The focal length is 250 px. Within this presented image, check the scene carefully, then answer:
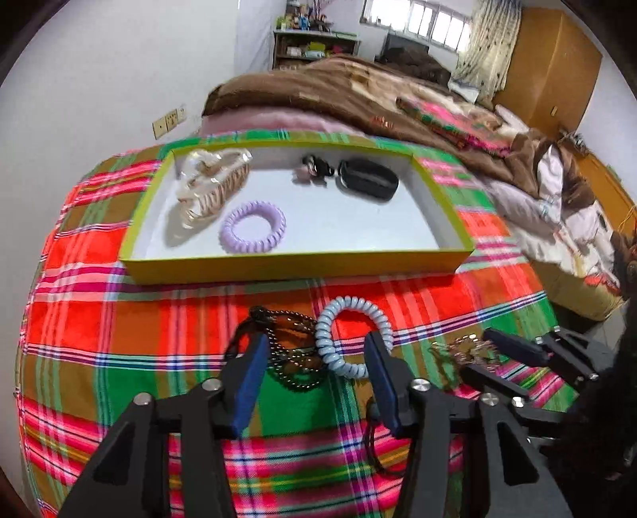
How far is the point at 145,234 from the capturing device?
0.167 metres

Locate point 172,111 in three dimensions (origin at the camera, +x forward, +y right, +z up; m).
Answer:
(0.846, -0.690, 0.789)

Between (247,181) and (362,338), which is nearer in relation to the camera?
(362,338)

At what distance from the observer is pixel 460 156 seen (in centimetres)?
43.6

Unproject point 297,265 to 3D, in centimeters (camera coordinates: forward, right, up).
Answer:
(15.8, -1.1, 0.6)

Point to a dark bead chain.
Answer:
[293, 353]

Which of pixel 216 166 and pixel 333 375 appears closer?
pixel 333 375

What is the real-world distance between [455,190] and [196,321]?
0.340 metres

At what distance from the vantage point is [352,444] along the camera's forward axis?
0.118 metres

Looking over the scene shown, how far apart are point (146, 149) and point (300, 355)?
1.151 ft

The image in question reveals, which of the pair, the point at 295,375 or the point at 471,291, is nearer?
the point at 295,375

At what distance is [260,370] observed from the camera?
0.332 ft

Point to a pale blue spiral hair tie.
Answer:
(350, 335)

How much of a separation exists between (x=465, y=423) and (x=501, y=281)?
210 mm

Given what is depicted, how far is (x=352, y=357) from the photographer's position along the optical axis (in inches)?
5.83

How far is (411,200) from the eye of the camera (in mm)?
249

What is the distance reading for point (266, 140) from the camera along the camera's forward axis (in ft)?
0.744

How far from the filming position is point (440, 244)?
215 mm

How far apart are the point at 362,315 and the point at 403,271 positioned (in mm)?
54
